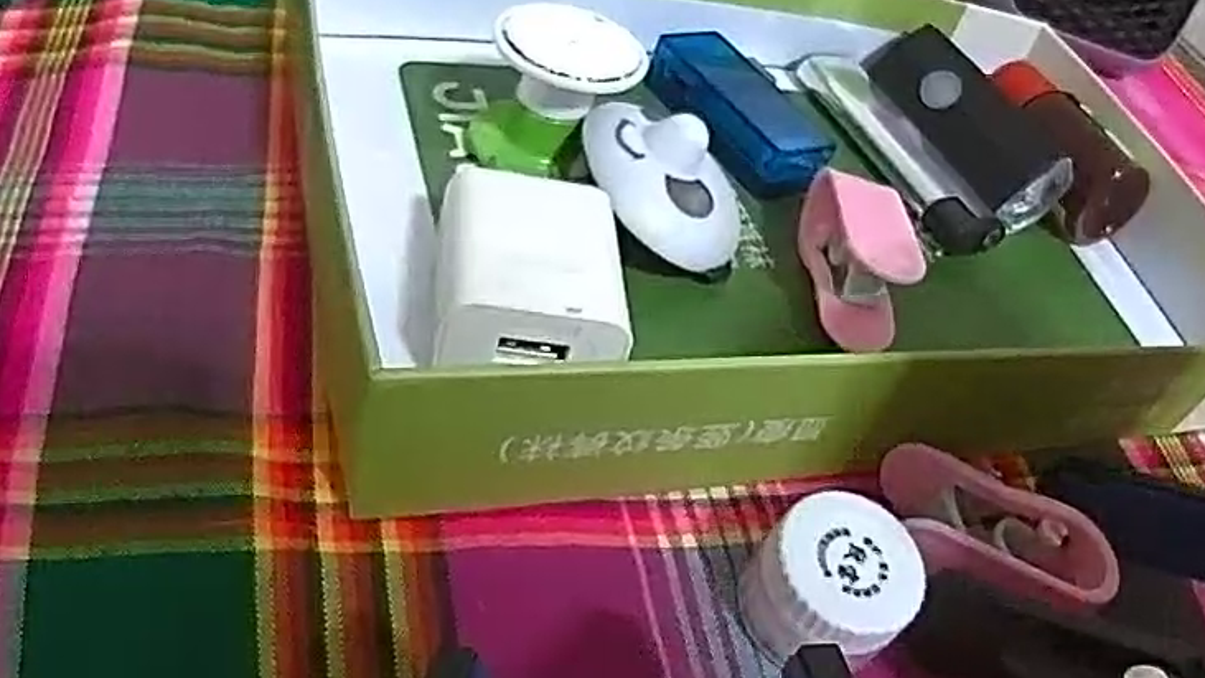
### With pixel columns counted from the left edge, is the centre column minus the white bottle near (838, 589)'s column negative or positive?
negative

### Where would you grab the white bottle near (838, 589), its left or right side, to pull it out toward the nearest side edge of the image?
right

